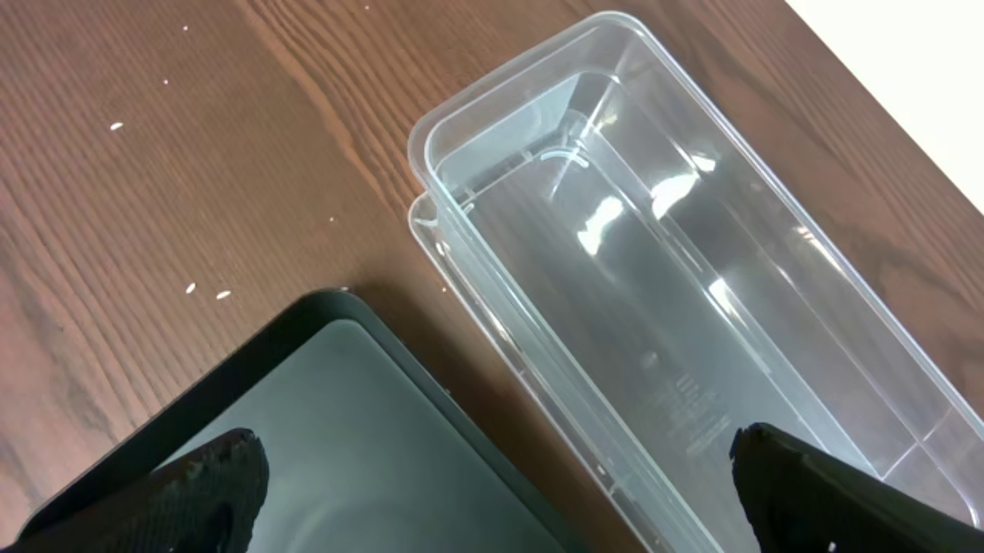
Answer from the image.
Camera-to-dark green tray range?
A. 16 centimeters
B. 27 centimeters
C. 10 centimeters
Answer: B
